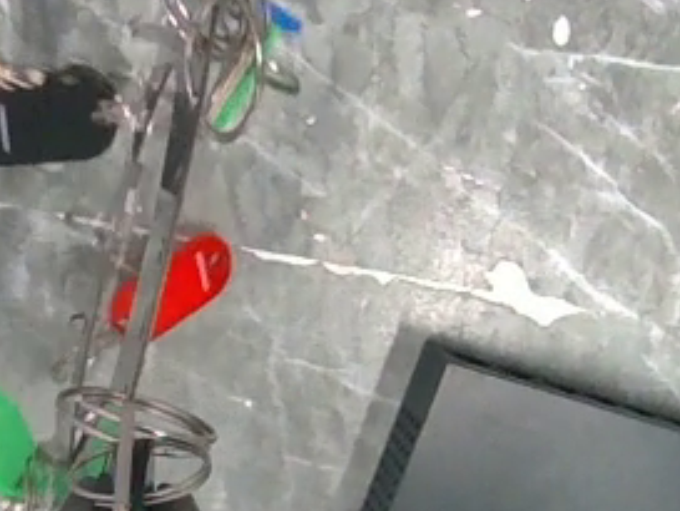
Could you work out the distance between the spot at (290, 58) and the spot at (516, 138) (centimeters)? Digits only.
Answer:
7.7
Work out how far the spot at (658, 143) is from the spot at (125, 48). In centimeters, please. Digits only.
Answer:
17.3
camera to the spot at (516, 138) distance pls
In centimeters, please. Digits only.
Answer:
35.7
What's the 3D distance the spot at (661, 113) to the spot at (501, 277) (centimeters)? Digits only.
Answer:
7.1
